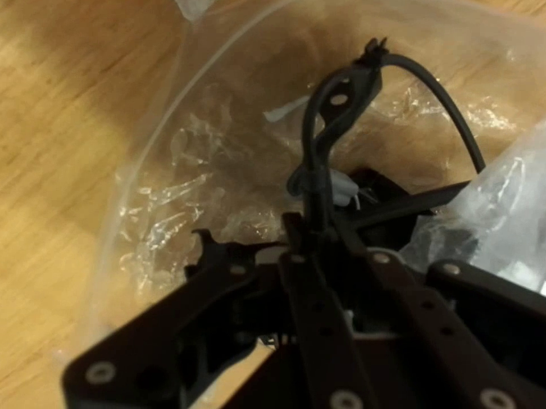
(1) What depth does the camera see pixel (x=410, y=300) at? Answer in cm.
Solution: ~10.2 cm
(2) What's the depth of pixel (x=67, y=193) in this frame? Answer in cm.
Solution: ~18.0 cm
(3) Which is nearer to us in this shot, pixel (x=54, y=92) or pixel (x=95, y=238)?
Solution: Pixel (x=54, y=92)
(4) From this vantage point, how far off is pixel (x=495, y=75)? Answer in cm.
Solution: ~20.1 cm
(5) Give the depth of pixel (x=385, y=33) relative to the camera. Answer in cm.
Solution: ~17.9 cm
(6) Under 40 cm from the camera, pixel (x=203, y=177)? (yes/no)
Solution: Yes
